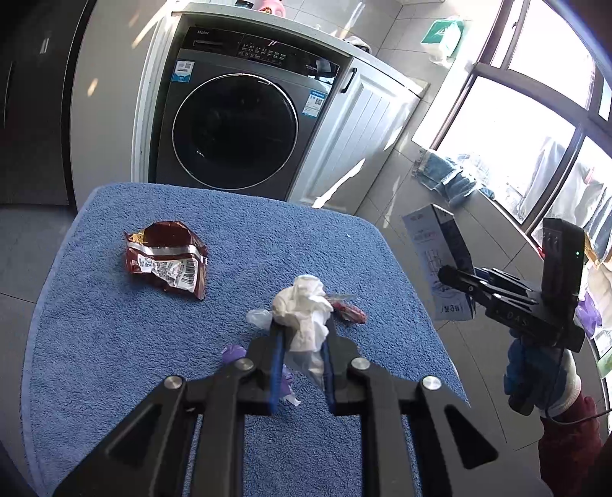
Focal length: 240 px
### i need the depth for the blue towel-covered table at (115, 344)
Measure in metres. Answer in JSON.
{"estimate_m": 0.160}

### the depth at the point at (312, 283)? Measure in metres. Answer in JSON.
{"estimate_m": 0.123}

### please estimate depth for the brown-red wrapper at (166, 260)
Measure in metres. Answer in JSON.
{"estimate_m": 0.247}

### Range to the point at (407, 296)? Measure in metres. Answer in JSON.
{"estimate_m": 0.387}

